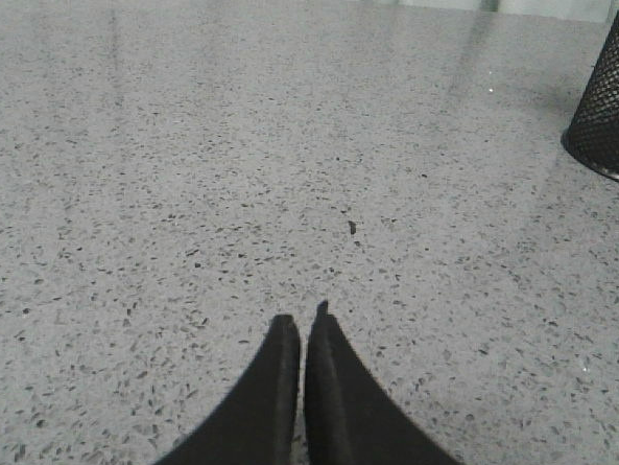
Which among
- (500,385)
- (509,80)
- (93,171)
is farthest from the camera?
(509,80)

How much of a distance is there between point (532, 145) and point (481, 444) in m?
0.208

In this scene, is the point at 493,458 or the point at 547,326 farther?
the point at 547,326

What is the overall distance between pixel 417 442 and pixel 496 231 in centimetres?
17.7

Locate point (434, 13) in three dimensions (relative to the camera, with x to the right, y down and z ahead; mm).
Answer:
(133, -233, 539)

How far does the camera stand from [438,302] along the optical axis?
19.2cm

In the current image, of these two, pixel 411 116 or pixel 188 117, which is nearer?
pixel 188 117

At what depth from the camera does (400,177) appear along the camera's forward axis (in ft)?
0.856

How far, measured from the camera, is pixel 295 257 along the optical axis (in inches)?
8.03

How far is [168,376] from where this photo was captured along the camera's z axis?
0.156 m

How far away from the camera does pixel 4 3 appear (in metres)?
0.422

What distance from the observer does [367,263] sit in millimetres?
205

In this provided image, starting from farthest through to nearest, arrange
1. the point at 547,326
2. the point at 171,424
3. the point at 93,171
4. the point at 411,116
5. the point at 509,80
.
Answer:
1. the point at 509,80
2. the point at 411,116
3. the point at 93,171
4. the point at 547,326
5. the point at 171,424

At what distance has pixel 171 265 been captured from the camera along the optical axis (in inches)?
7.60

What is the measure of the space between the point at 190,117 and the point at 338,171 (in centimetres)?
9.5

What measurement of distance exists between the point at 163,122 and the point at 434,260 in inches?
6.56

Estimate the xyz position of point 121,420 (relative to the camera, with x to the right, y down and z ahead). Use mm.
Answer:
(-51, 51, 144)

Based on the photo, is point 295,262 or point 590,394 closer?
point 590,394

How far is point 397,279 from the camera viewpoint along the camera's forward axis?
0.200 m

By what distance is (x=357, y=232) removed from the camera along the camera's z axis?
220 mm

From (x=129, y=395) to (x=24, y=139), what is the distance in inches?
6.48

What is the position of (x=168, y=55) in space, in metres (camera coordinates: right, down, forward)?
(-0.101, -0.127, 0.365)

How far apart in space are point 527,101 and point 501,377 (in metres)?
0.255
